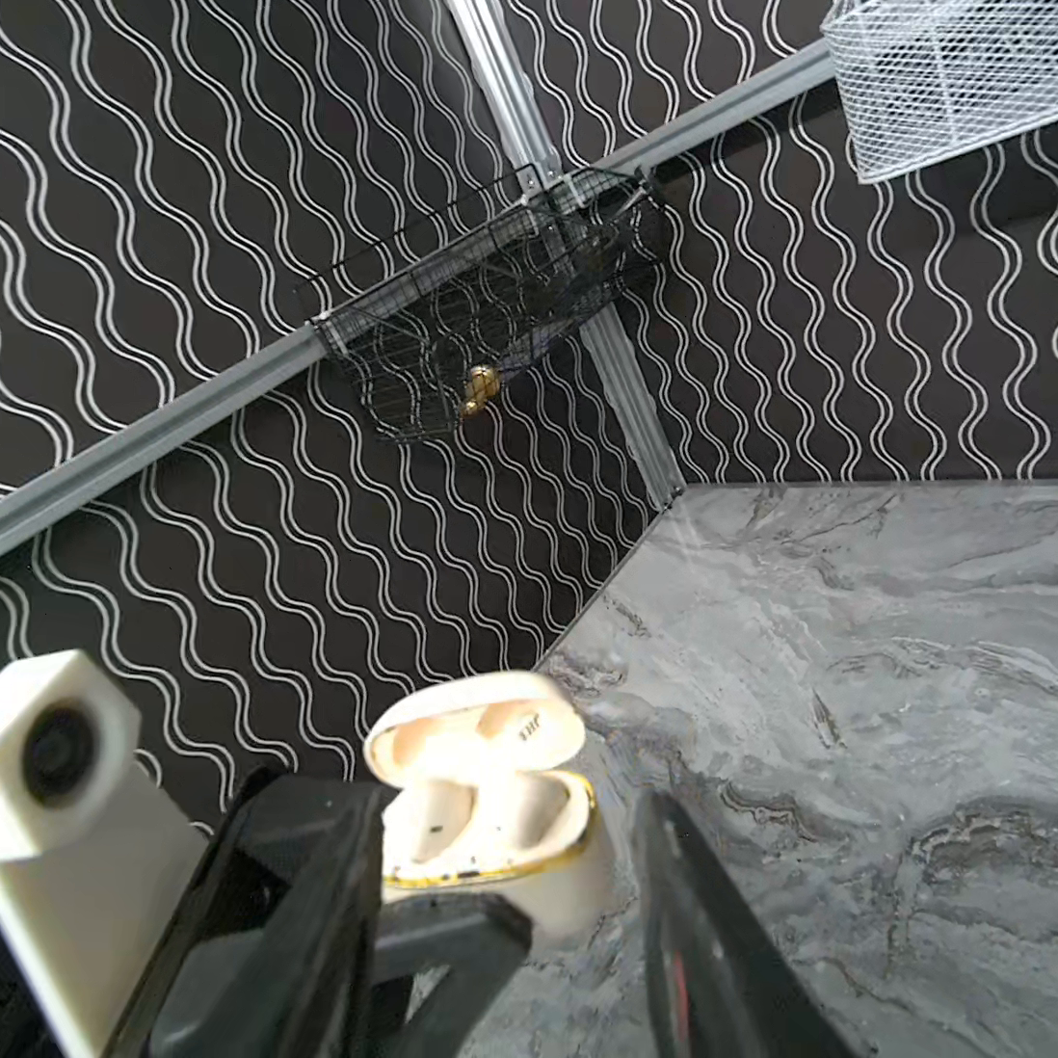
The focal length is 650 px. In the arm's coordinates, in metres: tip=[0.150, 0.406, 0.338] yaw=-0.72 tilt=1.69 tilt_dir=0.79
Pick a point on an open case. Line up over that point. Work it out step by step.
Open case: pixel (486, 824)
Spot straight below the gripper: below the image
Gap right in the image: about -0.020 m
Gap up in the image: about 0.036 m
Image right, in the arm's axes = (cos(yaw), sin(yaw)) = (cos(-0.72), sin(-0.72)) = (0.752, -0.659)
Image up, in the arm's axes = (-sin(yaw), cos(yaw)) = (0.659, 0.752)
Move = gap right * image right + gap up * image up = -0.020 * (0.752, -0.659) + 0.036 * (0.659, 0.752) = (0.009, 0.040) m
Goal = tip + move = (0.150, 0.406) + (0.009, 0.040) = (0.159, 0.446) m
Distance to move = sqrt(0.009^2 + 0.040^2) = 0.041 m
Lined up before the move (within 0.02 m)? 0.041 >= 0.02, so no
